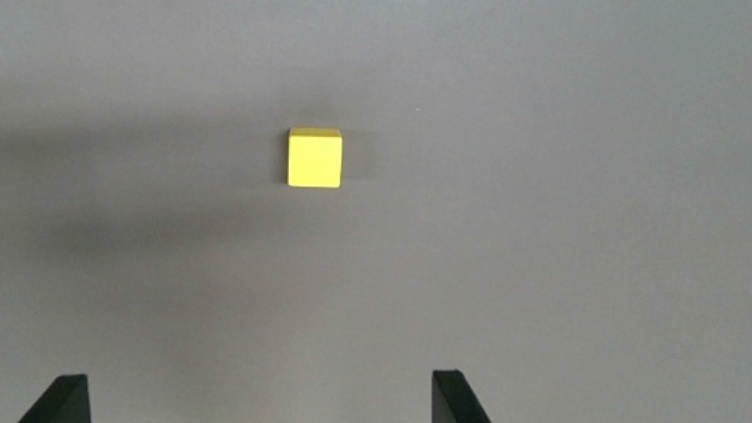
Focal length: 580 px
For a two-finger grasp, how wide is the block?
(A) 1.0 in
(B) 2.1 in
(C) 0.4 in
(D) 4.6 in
B
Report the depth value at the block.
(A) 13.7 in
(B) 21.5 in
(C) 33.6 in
B
